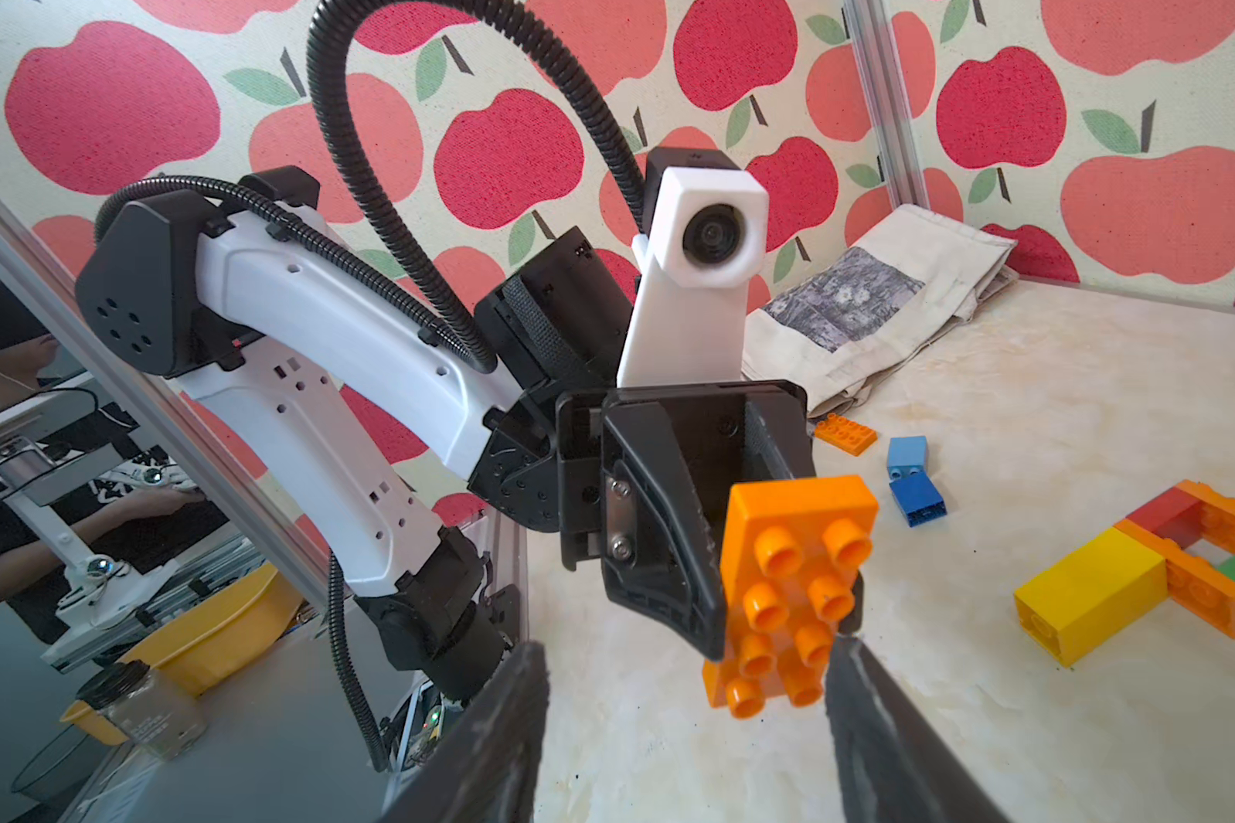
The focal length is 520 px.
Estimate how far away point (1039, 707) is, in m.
0.30
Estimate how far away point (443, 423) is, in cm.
26.7
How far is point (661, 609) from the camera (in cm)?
15.8
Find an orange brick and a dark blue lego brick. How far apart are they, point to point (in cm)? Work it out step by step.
Orange brick: at (799, 525), depth ≈ 12.4 cm
Dark blue lego brick: at (913, 490), depth ≈ 44.3 cm
Offset across the image ≈ 17.8 cm
Depth offset = 44.3 - 12.4 = 31.9 cm
Total distance = sqrt(offset across the image^2 + depth offset^2) = sqrt(17.8^2 + 31.9^2) = 36.5 cm
